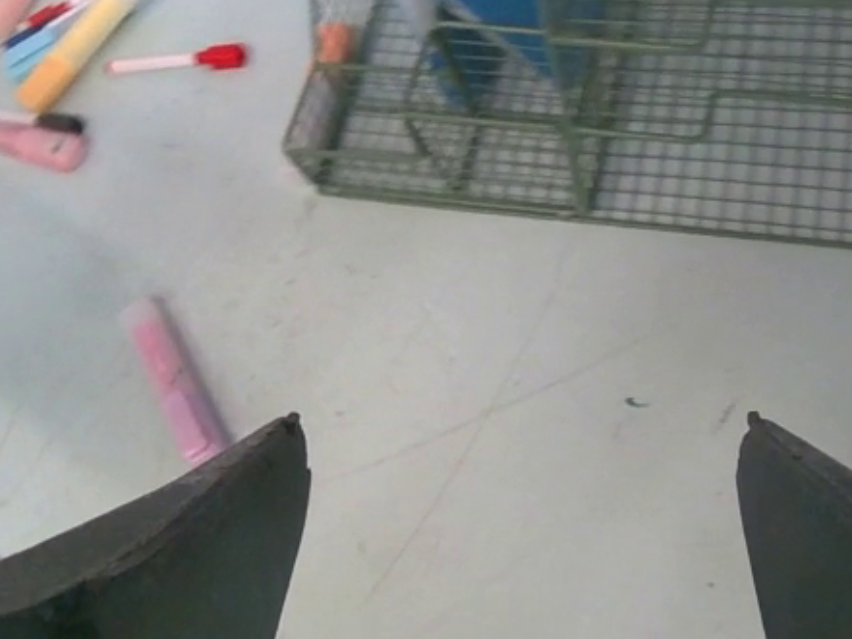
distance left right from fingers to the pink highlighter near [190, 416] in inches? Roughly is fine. 7 in left
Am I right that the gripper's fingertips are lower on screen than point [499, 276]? yep
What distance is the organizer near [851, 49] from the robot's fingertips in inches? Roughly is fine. 17 in
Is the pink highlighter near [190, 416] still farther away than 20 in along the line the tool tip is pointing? nope
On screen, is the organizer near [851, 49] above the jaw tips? yep
